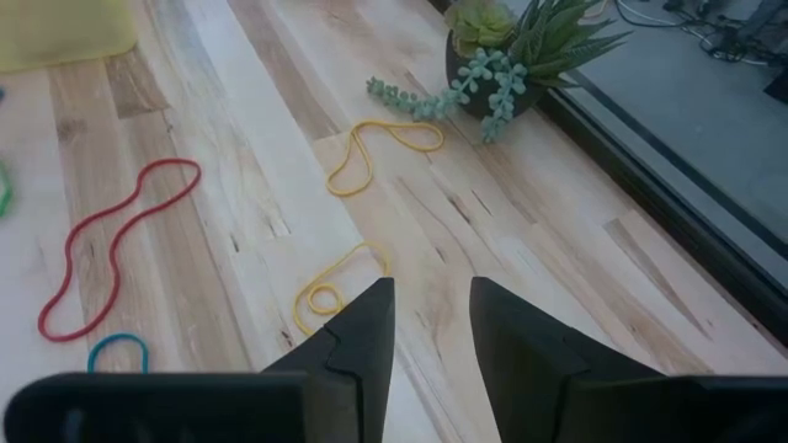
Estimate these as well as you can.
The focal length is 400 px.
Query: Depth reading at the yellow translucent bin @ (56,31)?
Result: The yellow translucent bin @ (56,31) sits about 13.1 in away.
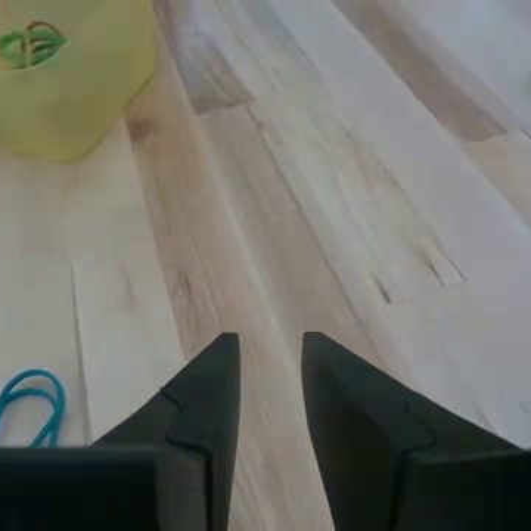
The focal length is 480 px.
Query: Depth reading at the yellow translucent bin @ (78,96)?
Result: The yellow translucent bin @ (78,96) sits about 11.0 in away.
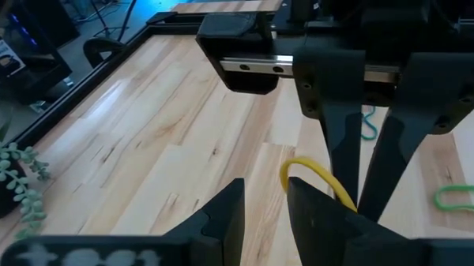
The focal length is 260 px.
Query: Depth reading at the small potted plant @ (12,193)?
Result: The small potted plant @ (12,193) sits about 12.0 in away.
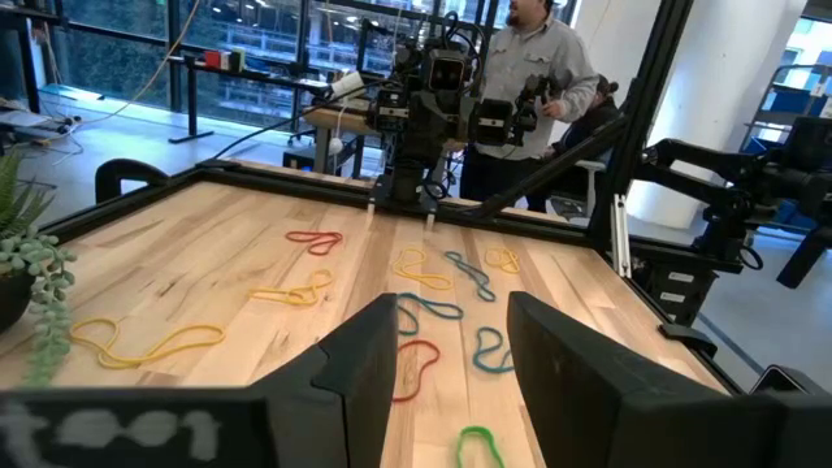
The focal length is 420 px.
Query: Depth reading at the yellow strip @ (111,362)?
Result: The yellow strip @ (111,362) sits about 12.5 in away.
